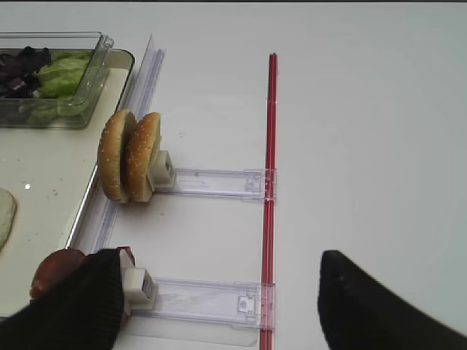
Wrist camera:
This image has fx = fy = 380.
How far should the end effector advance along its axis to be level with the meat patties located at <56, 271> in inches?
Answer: 5.7 inches.
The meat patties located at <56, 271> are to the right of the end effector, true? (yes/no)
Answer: No.
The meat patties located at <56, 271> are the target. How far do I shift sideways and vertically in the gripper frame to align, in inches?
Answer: Left by 4.9 inches, down by 4.0 inches.
